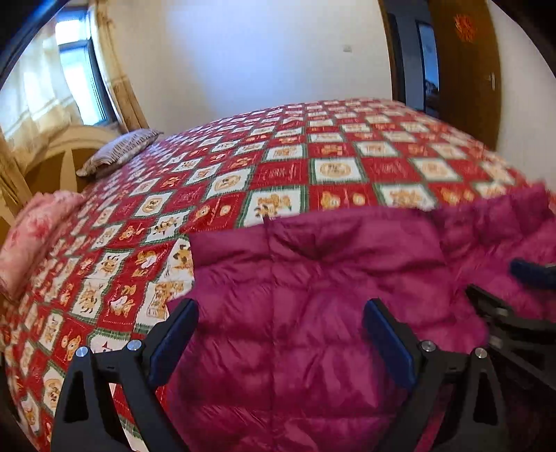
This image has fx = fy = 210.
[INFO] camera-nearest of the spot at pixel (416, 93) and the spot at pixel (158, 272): The spot at pixel (158, 272).
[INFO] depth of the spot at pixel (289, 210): 11.3in.
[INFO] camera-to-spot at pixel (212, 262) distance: 6.4in.
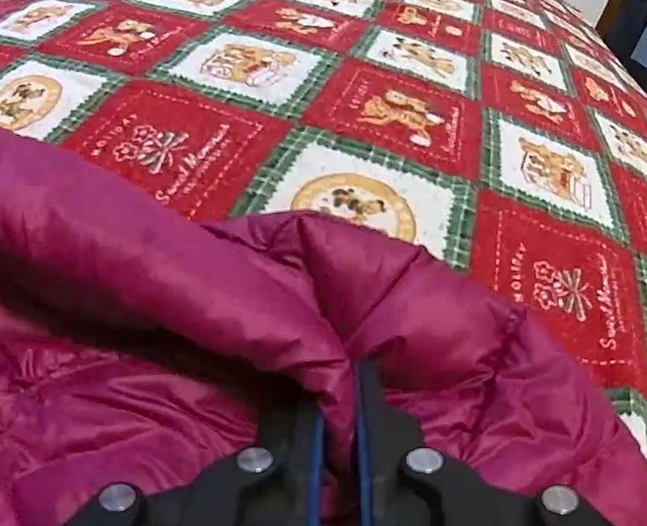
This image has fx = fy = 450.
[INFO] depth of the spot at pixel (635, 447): 3.7in.
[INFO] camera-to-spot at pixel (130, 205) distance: 4.3in.
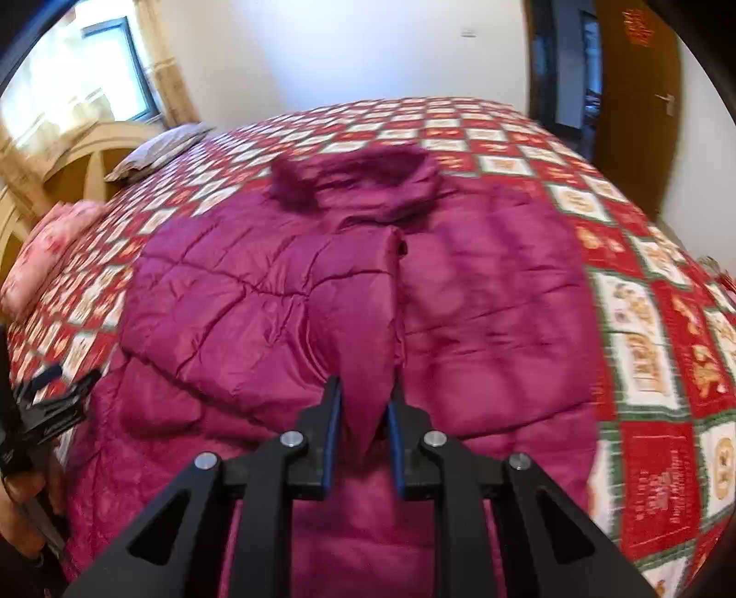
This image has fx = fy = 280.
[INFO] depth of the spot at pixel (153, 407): 5.7in.
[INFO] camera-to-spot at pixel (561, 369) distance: 5.0in.
